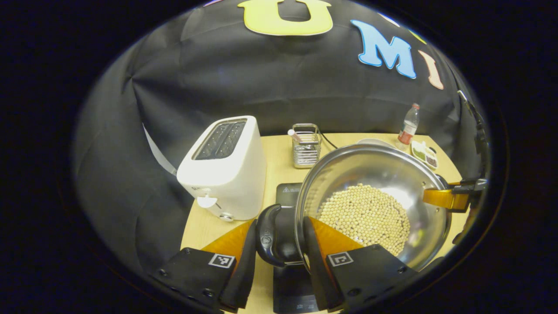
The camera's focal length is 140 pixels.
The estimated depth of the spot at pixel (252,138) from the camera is 0.28 meters.
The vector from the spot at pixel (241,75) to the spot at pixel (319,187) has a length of 0.45 meters.
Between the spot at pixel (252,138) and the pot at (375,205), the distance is 0.28 meters.
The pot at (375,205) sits 0.19 meters from the camera.
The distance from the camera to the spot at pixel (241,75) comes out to 0.38 meters.
